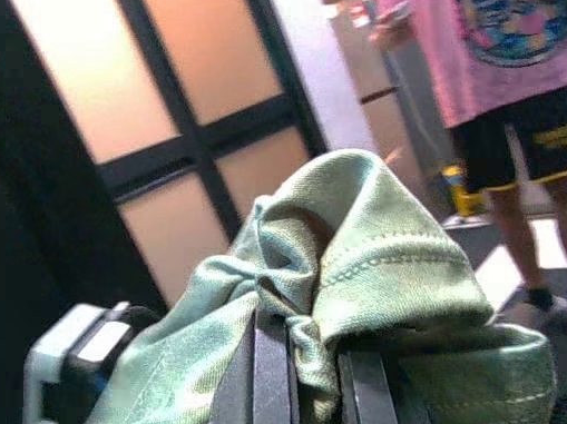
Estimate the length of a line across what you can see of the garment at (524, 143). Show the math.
Physical span ≈ 20.7 cm
Opposite edges: (512, 105), (536, 180)
Span in the image = √((536 − 512)² + (180 − 105)²) = 79 px
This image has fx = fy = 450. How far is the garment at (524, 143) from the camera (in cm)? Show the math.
Depth = focal length × physical span ÷ span in the image = 450 × 20.7 ÷ 79 = 117.9 cm
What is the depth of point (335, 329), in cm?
8.3
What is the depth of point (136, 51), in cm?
106.6
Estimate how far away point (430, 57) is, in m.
1.25
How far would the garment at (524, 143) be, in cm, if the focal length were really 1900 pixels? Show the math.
Depth = focal length × physical span ÷ span in the image = 1900 × 20.7 ÷ 79 = 497.8 cm
